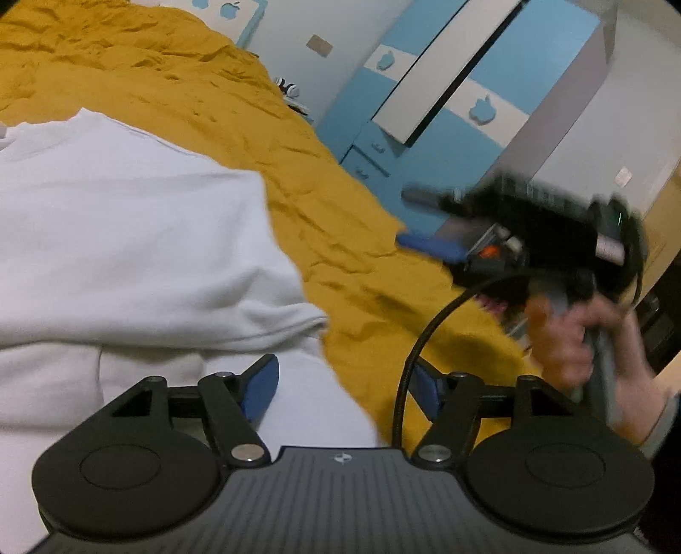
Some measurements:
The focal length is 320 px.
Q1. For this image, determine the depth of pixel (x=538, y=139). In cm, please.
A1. 122.6 centimeters

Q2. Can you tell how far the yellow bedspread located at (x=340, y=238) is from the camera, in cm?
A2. 33.2 centimeters

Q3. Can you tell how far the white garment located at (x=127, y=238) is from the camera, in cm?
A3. 15.0 centimeters

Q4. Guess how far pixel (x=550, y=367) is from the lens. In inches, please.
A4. 6.9 inches

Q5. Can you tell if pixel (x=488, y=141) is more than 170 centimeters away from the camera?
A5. no

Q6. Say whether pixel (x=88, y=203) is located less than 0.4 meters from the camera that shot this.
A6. yes

